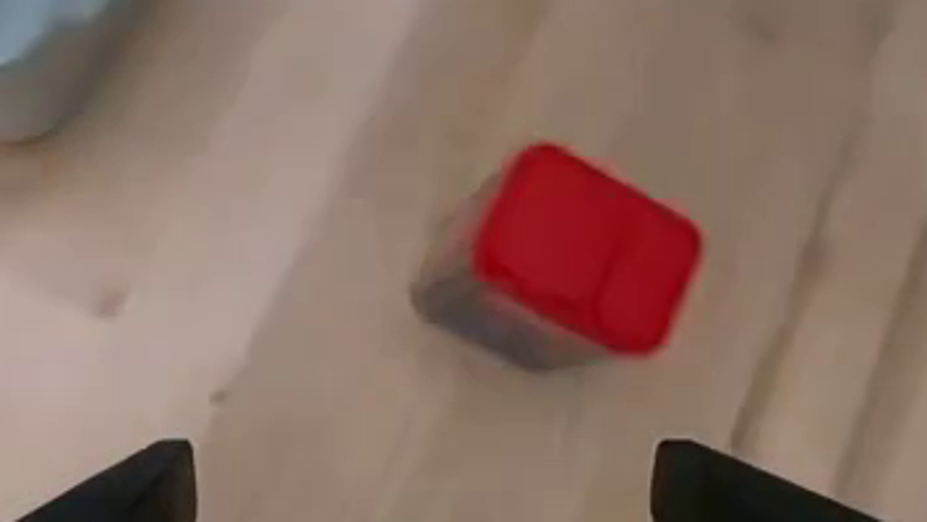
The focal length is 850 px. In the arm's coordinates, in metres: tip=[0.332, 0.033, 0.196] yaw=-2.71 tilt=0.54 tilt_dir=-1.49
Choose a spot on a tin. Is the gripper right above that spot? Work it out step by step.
Tin: at (567, 257)
Going straight down, the gripper lands at: (260, 480)
Offset right in the image ≈ 0.080 m
Offset up in the image ≈ 0.064 m
Image right, in the arm's axes = (cos(yaw), sin(yaw)) = (cos(-2.71), sin(-2.71)) = (-0.908, -0.418)
Image up, in the arm's axes = (-sin(yaw), cos(yaw)) = (0.418, -0.908)
Move = offset right × image right + offset up × image up = 0.080 × (-0.908, -0.418) + 0.064 × (0.418, -0.908) = (-0.046, -0.092) m
New position = tip + move = (0.332, 0.033) + (-0.046, -0.092) = (0.286, -0.059) m
Distance to move = √((-0.046)² + (-0.092)²) = 0.103 m
Lined up (within 0.02 m)? 0.103 ≥ 0.02, so no
